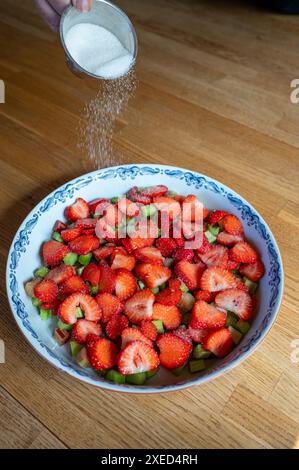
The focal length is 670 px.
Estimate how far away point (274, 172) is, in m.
0.868
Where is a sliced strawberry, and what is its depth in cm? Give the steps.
Position in the image: (137, 358)
Endpoints: (117, 362), (157, 354)
Apparent size = √((157 − 117)² + (362 − 354)²) = 41 px
Physical size ≈ 3.8 cm
Distance = focal length × physical size / apparent size = 670 × 3.8 / 41 = 62.1 cm
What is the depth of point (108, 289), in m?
0.681
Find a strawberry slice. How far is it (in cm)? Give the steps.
Position in the image: (81, 303)
Endpoints: (59, 309), (99, 307)
Apparent size = √((99 − 59)² + (309 − 307)²) = 40 px
Physical size ≈ 4.0 cm
Distance = focal length × physical size / apparent size = 670 × 4.0 / 40 = 67.0 cm
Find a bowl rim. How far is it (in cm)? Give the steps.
Position in the image: (132, 387)
Endpoints: (6, 273), (278, 309)
Apparent size = √((278 − 6)² + (309 − 273)²) = 274 px
Physical size ≈ 24.5 cm
Distance = focal length × physical size / apparent size = 670 × 24.5 / 274 = 59.9 cm
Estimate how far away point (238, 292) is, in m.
0.675
